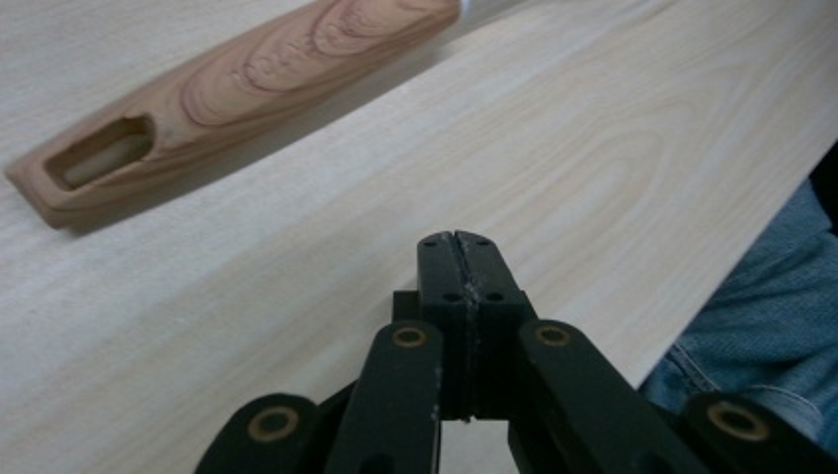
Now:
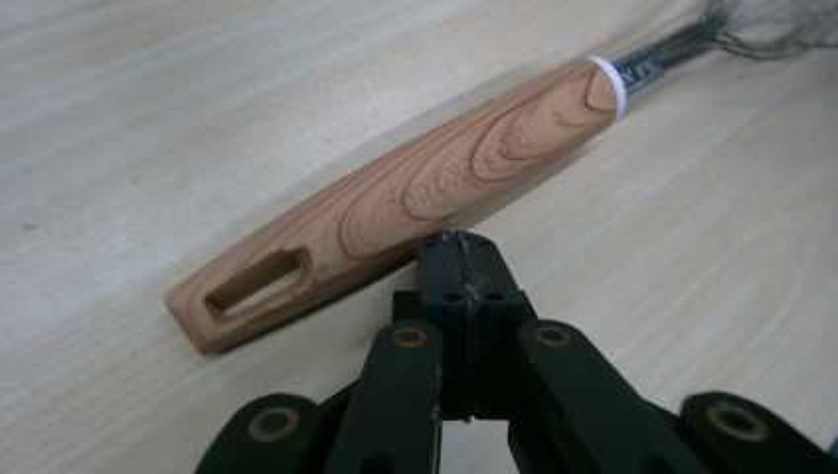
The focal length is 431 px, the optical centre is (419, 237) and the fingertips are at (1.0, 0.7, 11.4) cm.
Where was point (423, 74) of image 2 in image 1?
out of view
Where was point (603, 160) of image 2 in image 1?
[462, 56]
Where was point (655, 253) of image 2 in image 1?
[514, 142]
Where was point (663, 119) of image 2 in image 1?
[521, 26]
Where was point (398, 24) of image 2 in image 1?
out of view
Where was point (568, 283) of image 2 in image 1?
[424, 162]
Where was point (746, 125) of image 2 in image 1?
[603, 37]
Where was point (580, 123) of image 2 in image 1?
[421, 7]
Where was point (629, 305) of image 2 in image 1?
[489, 185]
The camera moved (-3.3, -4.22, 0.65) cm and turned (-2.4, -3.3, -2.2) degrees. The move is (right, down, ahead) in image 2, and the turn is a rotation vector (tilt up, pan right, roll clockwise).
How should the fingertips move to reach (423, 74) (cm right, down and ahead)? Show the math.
In image 1: out of view, so can't triangulate
Depth ≈ 12.3 cm
Right of the camera = (x - centre x) · depth / focal length = (423 - 419) · 12.3 / 431 = 0.1 cm
Down from the camera = (y - centre y) · depth / focal length = (74 - 237) · 12.3 / 431 = -4.7 cm
From the fingertips = (right, down, depth) - fingertips = (0.1, -4.7, 12.3) - (1.0, 0.7, 11.4) = (-0.9, -5.4, 0.9) cm
Would the fingertips close on that exact spot? no
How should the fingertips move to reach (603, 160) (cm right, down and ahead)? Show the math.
In image 1: (462, 56)
Lens distortion: small
With the camera's turn undone = (462, 56) rotated by (2.4, 3.3, 2.2) degrees = (496, 35)
Disparity in y = 35 - 160 = -125 px
Pixels from centre = 35 - 237 = -202 px
Depth = (focal length · move down - pixels from centre · move ahead) / disparity = (431 · (-4.22) - (-202) · 0.65) / (-125) = (-1818.82 - (-131.3)) / (-125) = -1687.52 / (-125) = 13.5 cm
Right of the camera = (x - centre x) · depth / focal length = (603 - 419) · 13.5 / 431 = 5.8 cm
Down from the camera = (y - centre y) · depth / focal length = (160 - 237) · 13.5 / 431 = -2.4 cm
From the fingertips = (right, down, depth) - fingertips = (5.8, -2.4, 13.5) - (1.0, 0.7, 11.4) = (4.8, -3.1, 2.1) cm
Would the fingertips close on that exact spot? no
